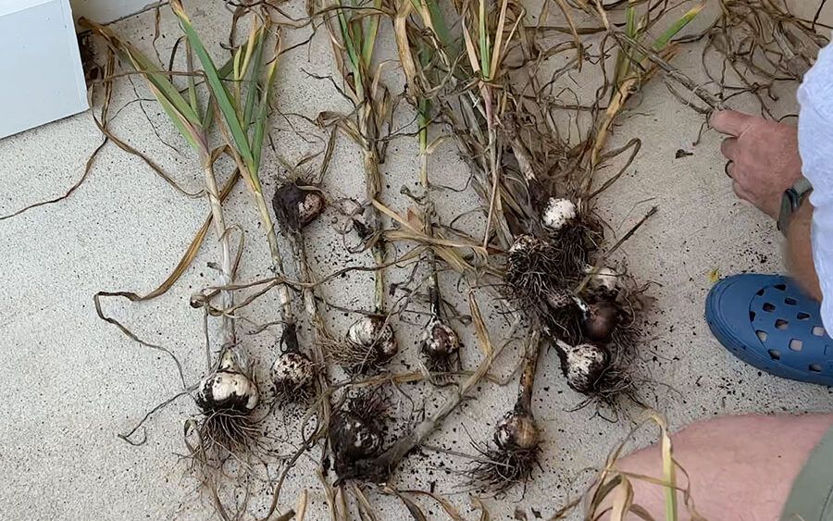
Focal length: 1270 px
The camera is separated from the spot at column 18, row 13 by 1.29 meters.
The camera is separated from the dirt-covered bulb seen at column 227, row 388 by 1.22 meters.
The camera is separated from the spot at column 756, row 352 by 1.26 meters.
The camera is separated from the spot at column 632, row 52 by 1.42 meters.
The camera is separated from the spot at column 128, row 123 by 1.42 meters.
